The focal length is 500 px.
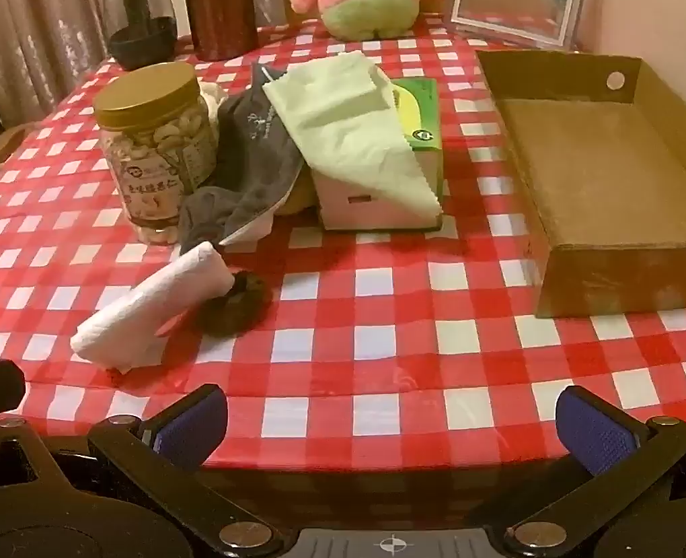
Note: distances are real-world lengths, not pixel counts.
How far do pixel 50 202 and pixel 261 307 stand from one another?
12.84 inches

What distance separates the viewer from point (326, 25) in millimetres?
714

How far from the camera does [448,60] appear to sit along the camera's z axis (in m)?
0.64

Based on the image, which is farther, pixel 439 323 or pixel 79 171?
pixel 79 171

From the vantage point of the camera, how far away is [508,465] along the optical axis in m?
0.26

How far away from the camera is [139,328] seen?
30.0 cm

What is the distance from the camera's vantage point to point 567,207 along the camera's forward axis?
39.3 cm

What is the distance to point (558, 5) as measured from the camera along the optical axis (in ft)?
1.93

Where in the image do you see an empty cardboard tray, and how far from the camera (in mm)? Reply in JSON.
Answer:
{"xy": [629, 181], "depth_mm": 410}

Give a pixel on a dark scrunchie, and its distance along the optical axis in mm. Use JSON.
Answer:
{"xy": [235, 305], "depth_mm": 346}

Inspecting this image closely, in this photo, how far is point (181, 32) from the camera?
86.7cm

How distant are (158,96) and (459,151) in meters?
0.28

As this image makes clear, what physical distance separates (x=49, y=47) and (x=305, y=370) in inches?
83.28

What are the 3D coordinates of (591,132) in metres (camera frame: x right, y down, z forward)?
(0.262, -0.156, 0.474)

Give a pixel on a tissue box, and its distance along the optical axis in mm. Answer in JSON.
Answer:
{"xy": [386, 208], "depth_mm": 379}

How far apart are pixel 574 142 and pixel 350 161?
0.27 meters

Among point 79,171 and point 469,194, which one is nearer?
point 469,194

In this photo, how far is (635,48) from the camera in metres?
0.50

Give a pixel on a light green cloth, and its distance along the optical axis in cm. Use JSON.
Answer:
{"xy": [353, 127], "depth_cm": 34.3}

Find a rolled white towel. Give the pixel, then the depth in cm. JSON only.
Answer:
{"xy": [151, 309], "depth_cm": 29.8}

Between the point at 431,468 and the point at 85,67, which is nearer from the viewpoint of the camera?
the point at 431,468

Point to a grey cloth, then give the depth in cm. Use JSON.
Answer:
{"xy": [252, 161], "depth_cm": 38.4}

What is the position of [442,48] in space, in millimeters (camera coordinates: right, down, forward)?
(140, -338, 677)
